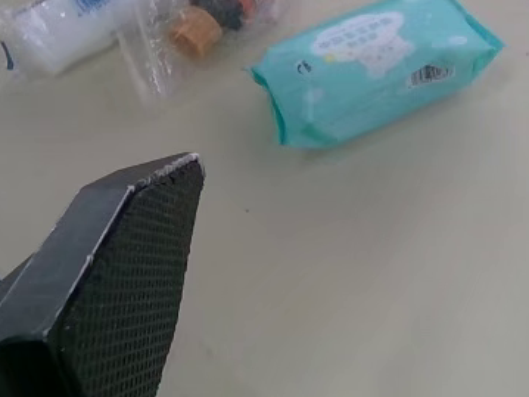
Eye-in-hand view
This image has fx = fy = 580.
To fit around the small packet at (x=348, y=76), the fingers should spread 0.046 m.
